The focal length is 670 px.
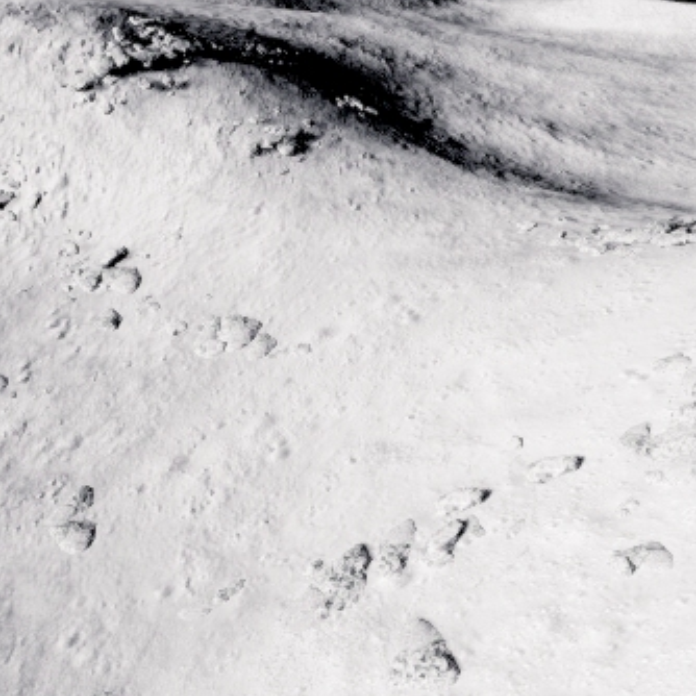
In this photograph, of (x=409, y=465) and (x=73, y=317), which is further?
(x=73, y=317)

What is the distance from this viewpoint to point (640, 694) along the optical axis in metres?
9.06

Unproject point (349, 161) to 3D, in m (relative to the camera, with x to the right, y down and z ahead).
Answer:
(0.19, -12.07, 42.73)

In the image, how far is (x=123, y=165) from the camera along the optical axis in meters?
41.8

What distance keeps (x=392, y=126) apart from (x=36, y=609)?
42.6 metres

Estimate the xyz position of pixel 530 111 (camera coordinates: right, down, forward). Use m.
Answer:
(19.02, -24.58, 67.11)

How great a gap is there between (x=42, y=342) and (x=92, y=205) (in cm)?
1121

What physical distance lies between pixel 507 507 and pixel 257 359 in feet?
49.8

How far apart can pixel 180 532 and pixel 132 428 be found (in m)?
7.23

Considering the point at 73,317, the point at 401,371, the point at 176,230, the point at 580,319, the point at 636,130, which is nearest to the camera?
the point at 580,319

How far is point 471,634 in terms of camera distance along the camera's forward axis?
38.9 ft

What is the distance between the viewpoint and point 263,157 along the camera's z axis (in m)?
42.2

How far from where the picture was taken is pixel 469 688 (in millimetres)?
10812

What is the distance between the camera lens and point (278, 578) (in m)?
16.2

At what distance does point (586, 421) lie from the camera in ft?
52.7

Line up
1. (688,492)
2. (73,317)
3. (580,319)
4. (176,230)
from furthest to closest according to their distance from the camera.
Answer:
1. (176,230)
2. (73,317)
3. (580,319)
4. (688,492)

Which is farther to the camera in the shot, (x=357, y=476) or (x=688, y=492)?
(x=357, y=476)

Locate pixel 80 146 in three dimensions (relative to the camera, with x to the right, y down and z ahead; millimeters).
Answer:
(-16452, -12569, 42561)

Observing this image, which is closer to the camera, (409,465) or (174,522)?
(409,465)

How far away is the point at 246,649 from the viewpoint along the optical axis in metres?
14.3

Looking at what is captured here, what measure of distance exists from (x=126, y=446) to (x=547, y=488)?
15.8 meters

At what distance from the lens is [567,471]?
14700mm

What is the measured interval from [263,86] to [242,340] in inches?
1081
